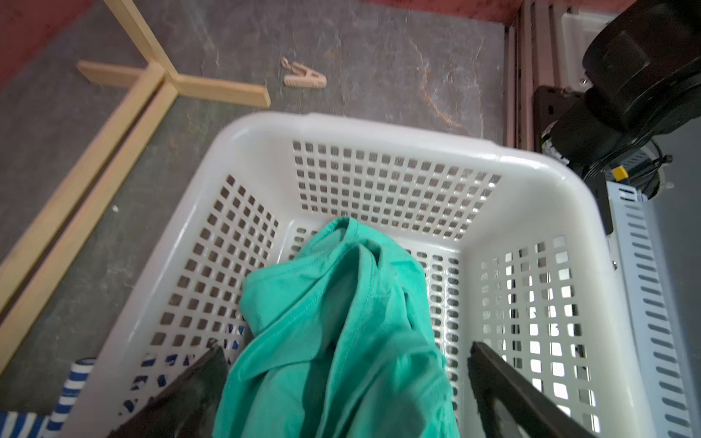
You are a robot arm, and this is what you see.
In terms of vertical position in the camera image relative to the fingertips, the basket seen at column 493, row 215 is further up.
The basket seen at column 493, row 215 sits 0.17 meters from the gripper's fingertips.
